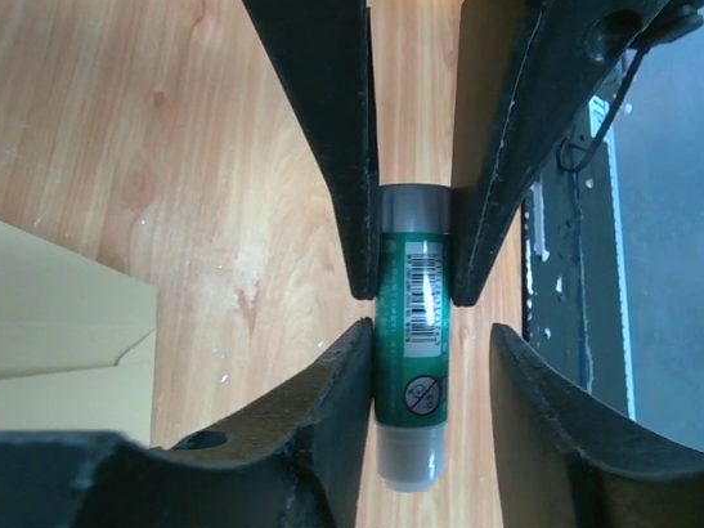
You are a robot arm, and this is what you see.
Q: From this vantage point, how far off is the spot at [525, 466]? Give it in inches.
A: 3.5 in
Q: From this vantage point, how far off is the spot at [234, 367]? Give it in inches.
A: 11.1 in
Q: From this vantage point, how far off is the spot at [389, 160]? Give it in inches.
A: 14.2 in
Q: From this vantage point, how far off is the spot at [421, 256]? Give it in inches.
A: 5.2 in
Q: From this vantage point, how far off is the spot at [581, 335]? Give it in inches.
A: 16.7 in
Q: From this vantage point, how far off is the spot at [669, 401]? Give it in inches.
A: 18.6 in
